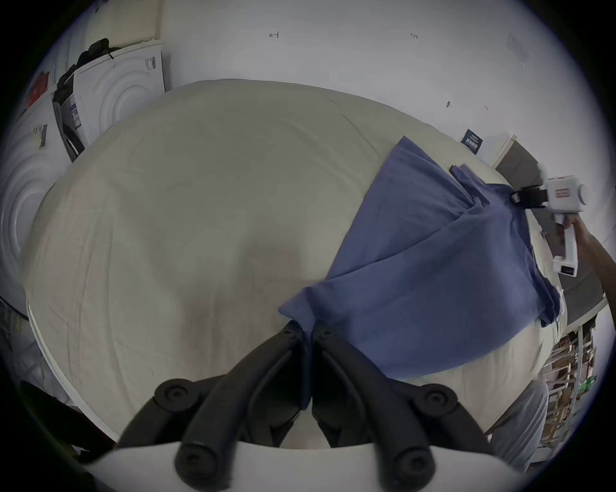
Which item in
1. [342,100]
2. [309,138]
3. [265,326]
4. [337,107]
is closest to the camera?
[265,326]

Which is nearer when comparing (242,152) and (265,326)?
(265,326)

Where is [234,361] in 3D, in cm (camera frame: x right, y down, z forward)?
(-5.1, 7.9, 10.3)

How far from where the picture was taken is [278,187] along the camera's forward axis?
180 millimetres

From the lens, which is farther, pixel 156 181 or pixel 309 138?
pixel 309 138

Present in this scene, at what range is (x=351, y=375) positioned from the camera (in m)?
0.059

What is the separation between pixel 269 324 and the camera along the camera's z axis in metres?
0.120

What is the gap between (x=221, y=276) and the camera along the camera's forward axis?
0.130 m

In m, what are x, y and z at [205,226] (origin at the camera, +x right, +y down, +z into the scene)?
(-0.091, -0.018, 0.145)

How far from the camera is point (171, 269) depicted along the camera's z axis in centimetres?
12.2

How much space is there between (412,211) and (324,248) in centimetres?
12.6

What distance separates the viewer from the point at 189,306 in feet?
0.373

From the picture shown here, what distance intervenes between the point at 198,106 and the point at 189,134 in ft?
0.693

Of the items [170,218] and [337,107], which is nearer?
[170,218]

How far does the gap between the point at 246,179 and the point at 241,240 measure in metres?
0.077

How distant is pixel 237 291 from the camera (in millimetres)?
127

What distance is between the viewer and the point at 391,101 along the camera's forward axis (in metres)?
0.695

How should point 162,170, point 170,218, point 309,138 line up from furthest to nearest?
1. point 309,138
2. point 162,170
3. point 170,218

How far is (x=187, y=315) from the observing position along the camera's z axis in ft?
0.362

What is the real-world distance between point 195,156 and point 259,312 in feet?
0.721

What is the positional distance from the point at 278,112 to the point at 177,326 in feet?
1.313

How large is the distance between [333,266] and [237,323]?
88 mm

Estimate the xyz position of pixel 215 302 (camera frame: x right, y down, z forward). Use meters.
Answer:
(-0.069, 0.042, 0.120)
